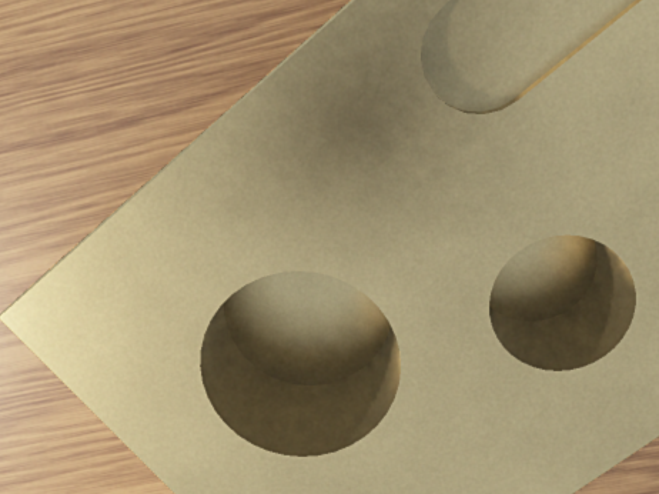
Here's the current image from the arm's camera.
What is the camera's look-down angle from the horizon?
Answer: about 74 degrees
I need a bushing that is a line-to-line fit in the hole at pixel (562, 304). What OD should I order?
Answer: about 35 mm
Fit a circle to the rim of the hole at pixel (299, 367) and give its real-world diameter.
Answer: about 51 mm
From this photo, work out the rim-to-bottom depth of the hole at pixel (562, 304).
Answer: about 34 mm
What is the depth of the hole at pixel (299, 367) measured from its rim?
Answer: about 43 mm
